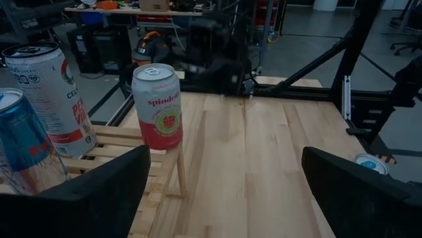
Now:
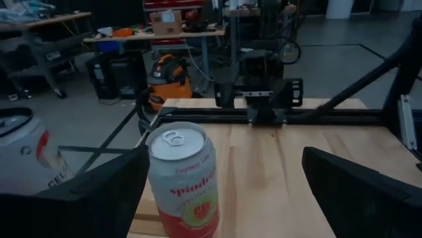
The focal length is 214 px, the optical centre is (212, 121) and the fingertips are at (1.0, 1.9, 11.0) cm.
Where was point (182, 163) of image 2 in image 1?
[156, 83]
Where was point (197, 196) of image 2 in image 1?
[166, 108]
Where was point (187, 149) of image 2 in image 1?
[160, 76]
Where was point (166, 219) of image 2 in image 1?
[144, 126]
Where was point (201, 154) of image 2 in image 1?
[169, 79]
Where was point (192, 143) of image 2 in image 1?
[164, 73]
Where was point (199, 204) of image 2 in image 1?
[167, 115]
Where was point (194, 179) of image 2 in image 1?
[164, 95]
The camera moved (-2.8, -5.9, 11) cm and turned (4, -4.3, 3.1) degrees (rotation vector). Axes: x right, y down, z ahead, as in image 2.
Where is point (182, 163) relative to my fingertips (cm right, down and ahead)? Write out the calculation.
Match in image 1: (156, 83)
Lens distortion: small
With the camera's turn undone = (156, 83) rotated by (-4, 4.3, -3.1) degrees = (172, 101)
Parallax in y = 101 - 163 = -62 px
Pixels from centre = 101 - 121 = -20 px
Depth = (focal length * move down - pixels from centre * move ahead) / parallax = (214 * (-5.9) - (-20) * 11) / (-62) = (-1262.6 - (-220)) / (-62) = -1042.6 / (-62) = 16.8 cm
Right of the camera = (x - centre x) * depth / focal length = (182 - 212) * 16.8 / 214 = -2.4 cm
Down from the camera = (y - centre y) * depth / focal length = (163 - 121) * 16.8 / 214 = 3.3 cm
From the fingertips = (right, down, depth) - fingertips = (-2.4, 3.3, 16.8) - (1.0, 1.9, 11.0) = (-3.4, 1.4, 5.8) cm
Between the fingers? no
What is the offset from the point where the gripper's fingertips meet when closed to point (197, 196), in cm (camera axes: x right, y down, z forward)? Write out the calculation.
Match in image 1: (166, 108)
Lens distortion: small
With the camera's turn undone = (166, 108) rotated by (-4, 4.3, -3.1) degrees = (182, 125)
Parallax in y = 125 - 196 = -71 px
Pixels from centre = 125 - 121 = 4 px
Depth = (focal length * move down - pixels from centre * move ahead) / parallax = (214 * (-5.9) - 4 * 11) / (-71) = (-1262.6 - 44) / (-71) = -1306.6 / (-71) = 18.4 cm
Right of the camera = (x - centre x) * depth / focal length = (197 - 212) * 18.4 / 214 = -1.3 cm
Down from the camera = (y - centre y) * depth / focal length = (196 - 121) * 18.4 / 214 = 6.4 cm
From the fingertips = (right, down, depth) - fingertips = (-1.3, 6.4, 18.4) - (1.0, 1.9, 11.0) = (-2.3, 4.5, 7.4) cm
Between the fingers? no
